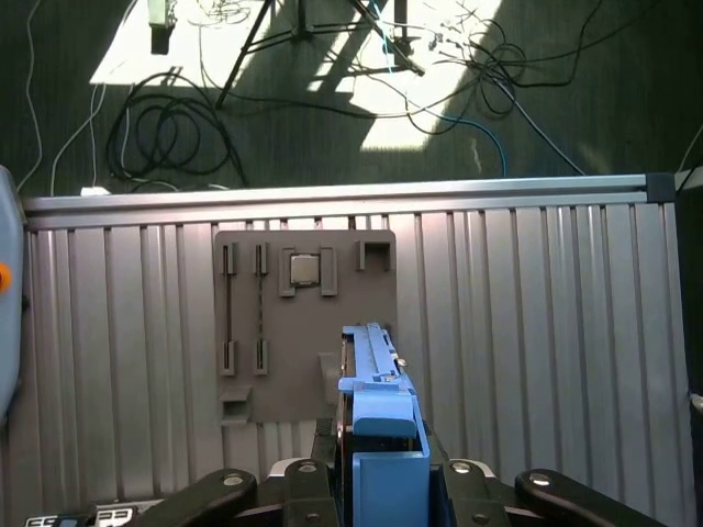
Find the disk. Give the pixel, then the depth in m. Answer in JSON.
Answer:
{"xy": [379, 387], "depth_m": 0.129}

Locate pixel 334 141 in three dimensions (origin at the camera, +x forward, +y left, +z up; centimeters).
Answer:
(136.1, 5.4, 40.4)

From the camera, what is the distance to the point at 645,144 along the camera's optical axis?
1466mm

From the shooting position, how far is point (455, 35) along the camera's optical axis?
1415mm

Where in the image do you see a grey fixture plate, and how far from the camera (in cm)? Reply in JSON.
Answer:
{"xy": [302, 318], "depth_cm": 50.0}

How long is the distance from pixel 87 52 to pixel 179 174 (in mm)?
466

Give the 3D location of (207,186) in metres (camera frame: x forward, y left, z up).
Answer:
(1.317, 0.439, 0.254)

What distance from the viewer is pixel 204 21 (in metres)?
1.330

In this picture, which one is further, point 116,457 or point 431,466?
point 116,457

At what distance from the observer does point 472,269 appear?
53.1 centimetres

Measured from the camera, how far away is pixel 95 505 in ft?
1.585

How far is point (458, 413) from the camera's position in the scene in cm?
52.4

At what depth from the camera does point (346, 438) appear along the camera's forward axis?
118 mm

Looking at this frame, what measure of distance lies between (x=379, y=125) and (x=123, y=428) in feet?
3.773

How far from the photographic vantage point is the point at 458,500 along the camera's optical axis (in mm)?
95

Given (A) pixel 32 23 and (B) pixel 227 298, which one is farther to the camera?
(A) pixel 32 23

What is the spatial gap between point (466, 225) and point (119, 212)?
0.409 metres

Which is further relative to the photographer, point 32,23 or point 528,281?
point 32,23

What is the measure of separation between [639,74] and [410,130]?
0.828 meters

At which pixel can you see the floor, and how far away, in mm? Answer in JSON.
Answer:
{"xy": [331, 99], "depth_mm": 1363}
